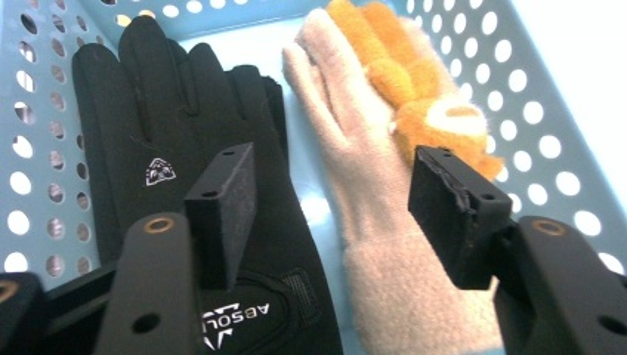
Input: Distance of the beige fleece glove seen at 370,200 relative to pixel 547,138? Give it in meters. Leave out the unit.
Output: 0.074
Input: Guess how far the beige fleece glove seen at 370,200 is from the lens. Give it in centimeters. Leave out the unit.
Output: 14.5
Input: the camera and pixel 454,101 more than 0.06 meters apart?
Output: Yes
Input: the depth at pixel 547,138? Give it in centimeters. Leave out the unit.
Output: 12.4
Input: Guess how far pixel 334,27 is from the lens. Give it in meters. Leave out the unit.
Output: 0.181
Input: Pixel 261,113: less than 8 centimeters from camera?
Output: No
